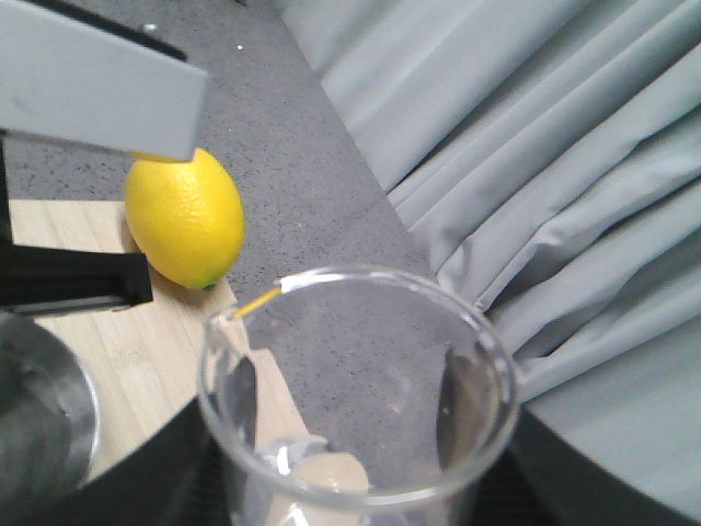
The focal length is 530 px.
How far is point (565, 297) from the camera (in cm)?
53.3
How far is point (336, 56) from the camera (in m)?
0.73
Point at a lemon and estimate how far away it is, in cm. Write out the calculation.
Pixel: (183, 207)
Edges: (130, 230), (244, 211)
Apparent size = sqrt((244 - 130)^2 + (230 - 211)^2) = 116 px
Actual size: about 6.2 cm
Depth = focal length * actual size / apparent size = 530 * 6.2 / 116 = 28.3 cm
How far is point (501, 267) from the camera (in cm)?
57.5
